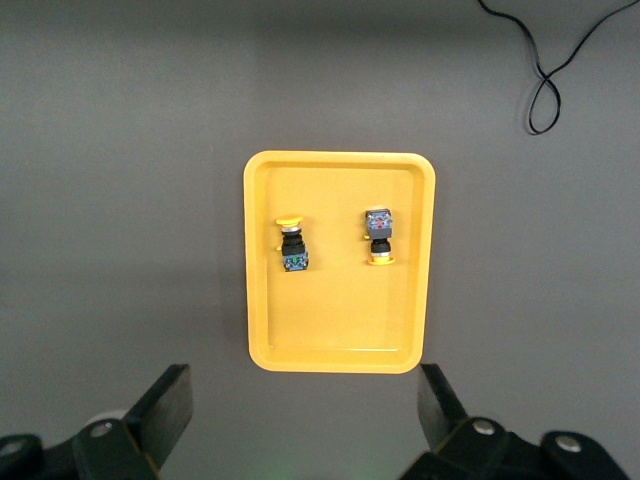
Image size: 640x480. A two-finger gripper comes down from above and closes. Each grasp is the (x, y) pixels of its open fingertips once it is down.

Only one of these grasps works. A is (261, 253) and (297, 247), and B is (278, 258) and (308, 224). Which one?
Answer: B

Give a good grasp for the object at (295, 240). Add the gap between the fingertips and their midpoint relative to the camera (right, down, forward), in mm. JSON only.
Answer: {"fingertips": [[275, 244], [312, 238]], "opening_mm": 55, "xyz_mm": [-43, 0, 576]}

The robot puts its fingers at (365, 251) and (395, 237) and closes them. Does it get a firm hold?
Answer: Yes

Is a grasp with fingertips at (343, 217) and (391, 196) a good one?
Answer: No

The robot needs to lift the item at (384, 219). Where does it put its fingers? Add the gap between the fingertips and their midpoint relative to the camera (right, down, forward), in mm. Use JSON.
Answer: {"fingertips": [[360, 236], [396, 233]], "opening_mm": 53, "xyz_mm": [82, -9, 571]}

